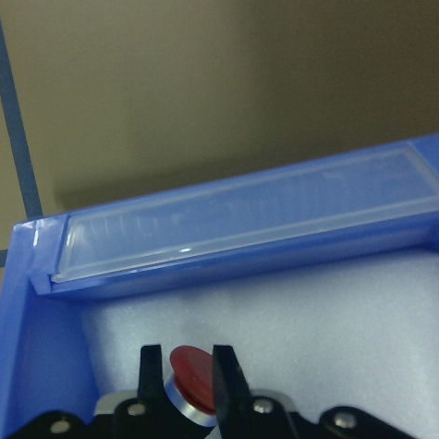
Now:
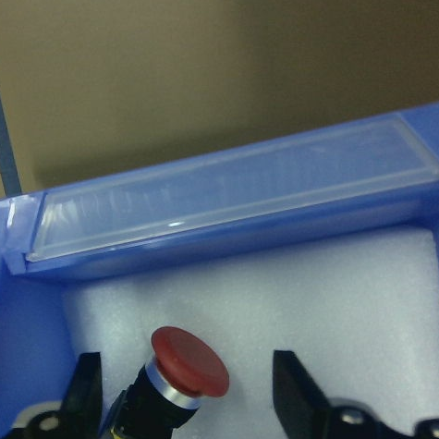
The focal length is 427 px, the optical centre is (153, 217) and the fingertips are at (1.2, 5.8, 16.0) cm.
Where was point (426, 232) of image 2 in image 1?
[436, 256]
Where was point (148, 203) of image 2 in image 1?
[168, 227]
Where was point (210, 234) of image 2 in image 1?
[227, 257]
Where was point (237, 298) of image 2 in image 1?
[251, 319]
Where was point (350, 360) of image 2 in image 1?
[363, 381]
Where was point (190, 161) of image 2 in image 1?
[208, 187]
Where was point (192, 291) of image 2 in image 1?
[208, 311]
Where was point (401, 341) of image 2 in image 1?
[412, 362]
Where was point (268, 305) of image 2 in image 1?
[282, 326]
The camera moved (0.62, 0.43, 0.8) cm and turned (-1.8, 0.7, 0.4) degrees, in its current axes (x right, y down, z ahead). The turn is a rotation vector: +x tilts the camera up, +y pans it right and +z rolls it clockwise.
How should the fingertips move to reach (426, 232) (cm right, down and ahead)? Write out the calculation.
Match in image 1: (436, 256)
Lens distortion: small
Without the rotation = (436, 256) rotated by (1.8, -0.7, -0.4) degrees = (428, 240)
Parallax in y = 240 − 232 = 8 px, too small to triangulate
Depth by eye ≈ 18.8 cm
Right of the camera = (x − centre x) × depth ÷ focal length = (426 − 153) × 18.8 ÷ 427 = 12.0 cm
Down from the camera = (y − centre y) × depth ÷ focal length = (232 − 217) × 18.8 ÷ 427 = 0.7 cm
Offset = (right, down, depth) − fingertips = (12.0, 0.7, 18.8) − (1.2, 5.8, 16.0) = (10.8, -5.1, 2.8) cm
Between the fingers? no
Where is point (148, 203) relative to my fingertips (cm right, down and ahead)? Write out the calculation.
Match in image 1: (168, 227)
Lens distortion: small
Without the rotation = (168, 227) rotated by (1.8, -0.7, -0.4) degrees = (163, 213)
Parallax in x = 163 − 148 = 15 px
Pixels from centre = 163 − 153 = 10 px
Depth = (focal length × move right − pixels from centre × move ahead) ÷ parallax = (427 × 0.62 − 10 × 0.8) ÷ 15 = (264.74 − 8) ÷ 15 = 256.74 ÷ 15 = 17.1 cm
Right of the camera = (x − centre x) × depth ÷ focal length = (148 − 153) × 17.1 ÷ 427 = -0.2 cm
Down from the camera = (y − centre y) × depth ÷ focal length = (203 − 217) × 17.1 ÷ 427 = -0.6 cm
Offset = (right, down, depth) − fingertips = (-0.2, -0.6, 17.1) − (1.2, 5.8, 16.0) = (-1.4, -6.4, 1.1) cm
Between the fingers? no
